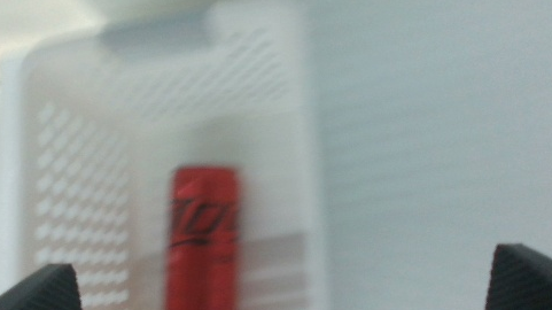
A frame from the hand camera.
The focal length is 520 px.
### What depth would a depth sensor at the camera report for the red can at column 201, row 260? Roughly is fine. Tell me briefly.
36 cm from the camera.

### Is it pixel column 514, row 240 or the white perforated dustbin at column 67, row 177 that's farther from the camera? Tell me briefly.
It's pixel column 514, row 240.

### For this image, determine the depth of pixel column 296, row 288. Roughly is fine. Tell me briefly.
I'd estimate 41 cm.

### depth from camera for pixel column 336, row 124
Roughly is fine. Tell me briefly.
Pixel column 336, row 124 sits about 44 cm away.

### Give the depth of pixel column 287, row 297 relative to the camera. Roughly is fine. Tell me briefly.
I'd estimate 41 cm.

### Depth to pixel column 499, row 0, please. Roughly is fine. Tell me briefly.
Around 44 cm.

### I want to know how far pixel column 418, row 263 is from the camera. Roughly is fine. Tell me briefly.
41 cm.

